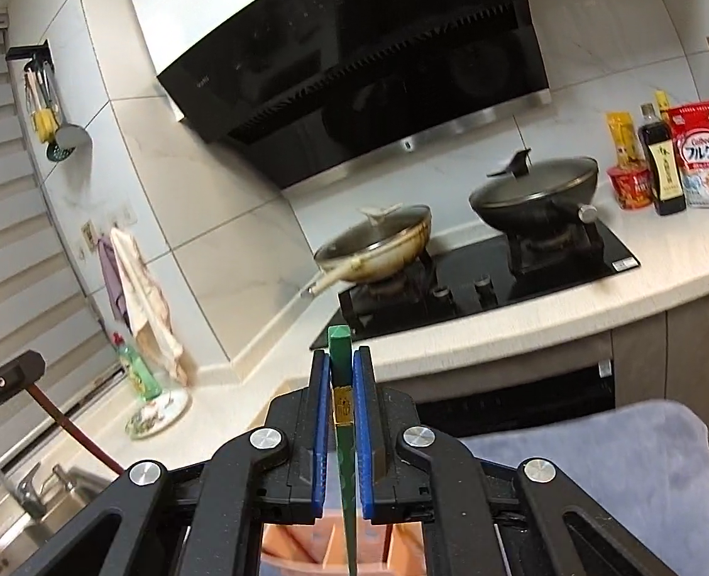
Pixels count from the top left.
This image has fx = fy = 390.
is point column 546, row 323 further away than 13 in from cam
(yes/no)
yes
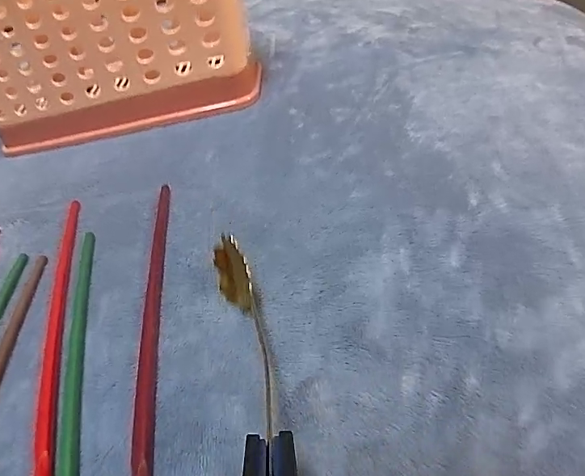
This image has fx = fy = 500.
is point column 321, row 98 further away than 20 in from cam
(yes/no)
no
